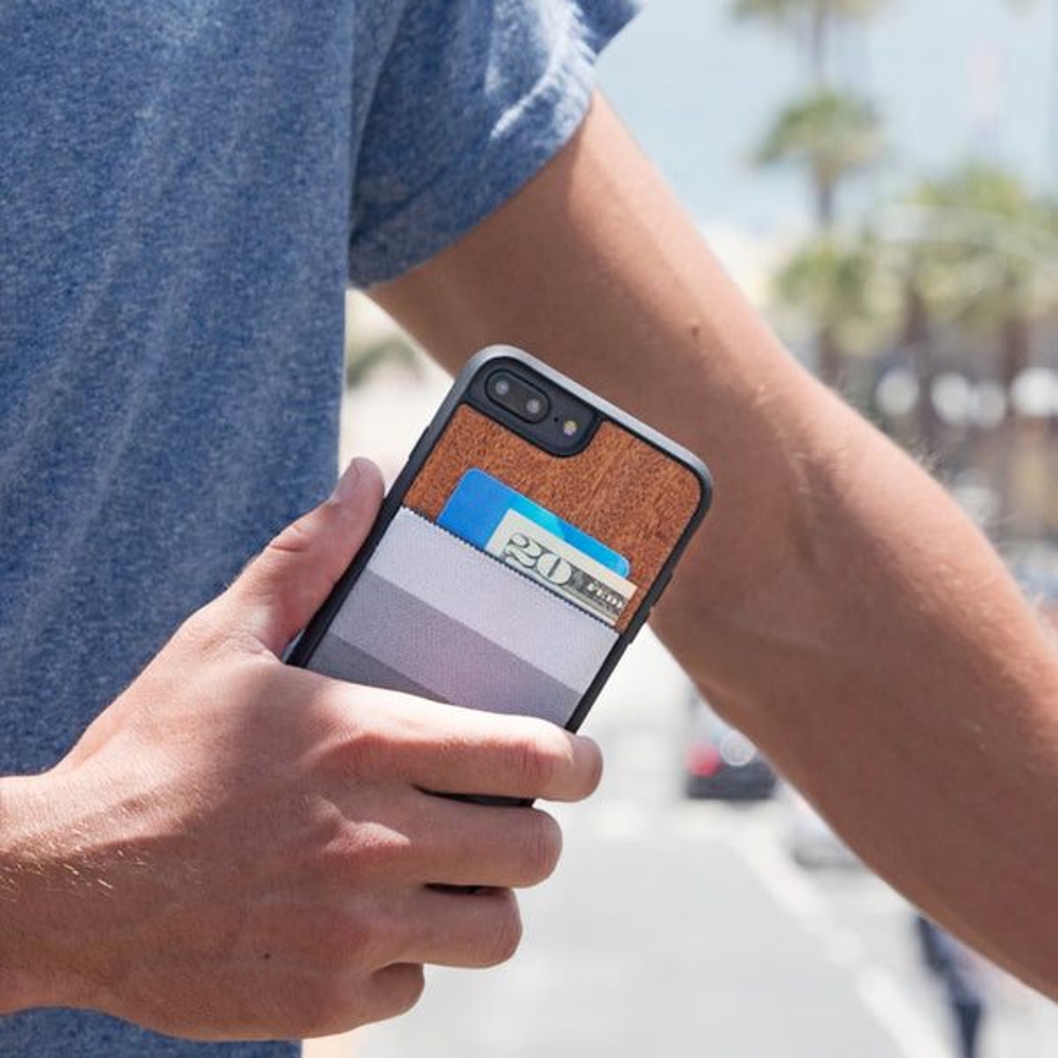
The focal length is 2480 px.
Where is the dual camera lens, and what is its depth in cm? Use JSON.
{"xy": [542, 409], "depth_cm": 74.3}
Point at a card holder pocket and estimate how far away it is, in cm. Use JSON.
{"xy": [461, 628], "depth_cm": 73.5}
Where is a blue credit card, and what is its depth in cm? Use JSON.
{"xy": [498, 501], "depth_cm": 74.0}
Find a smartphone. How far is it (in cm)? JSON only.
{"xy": [512, 547], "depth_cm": 73.9}
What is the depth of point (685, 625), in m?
0.873
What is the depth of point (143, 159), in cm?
76.3
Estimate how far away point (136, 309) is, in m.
0.770
